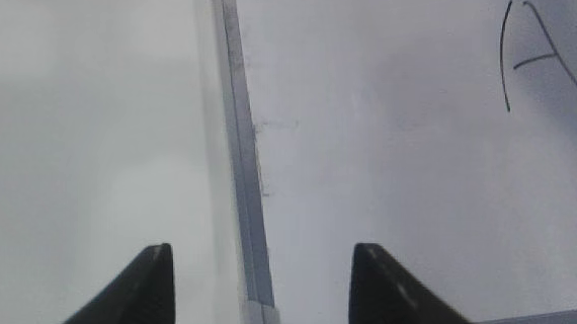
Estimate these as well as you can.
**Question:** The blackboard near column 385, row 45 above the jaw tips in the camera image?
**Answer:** Yes.

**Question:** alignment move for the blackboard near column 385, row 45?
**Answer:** 10.1 cm right / 0.7 cm up.

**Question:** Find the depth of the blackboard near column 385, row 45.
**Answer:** 39.7 cm.

